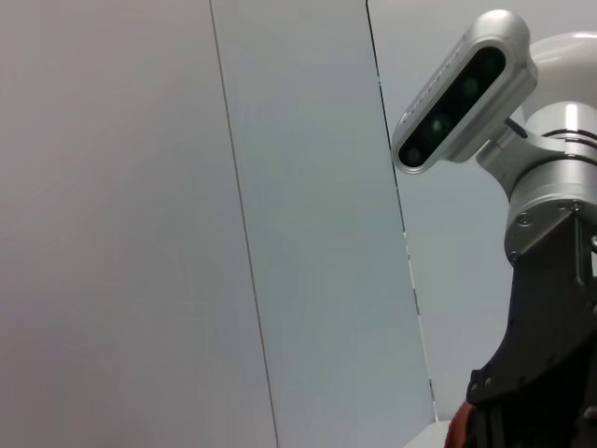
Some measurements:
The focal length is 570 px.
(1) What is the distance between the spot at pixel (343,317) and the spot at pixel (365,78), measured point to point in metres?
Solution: Approximately 0.406 m.
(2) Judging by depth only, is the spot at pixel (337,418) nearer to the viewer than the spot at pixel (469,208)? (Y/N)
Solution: Y.
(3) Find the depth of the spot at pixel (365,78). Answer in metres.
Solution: Approximately 0.925 m.
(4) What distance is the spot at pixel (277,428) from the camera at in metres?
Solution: Approximately 0.597 m.
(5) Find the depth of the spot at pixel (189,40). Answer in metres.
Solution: Approximately 0.595 m.
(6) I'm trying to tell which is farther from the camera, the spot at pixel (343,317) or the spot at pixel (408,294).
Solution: The spot at pixel (408,294).
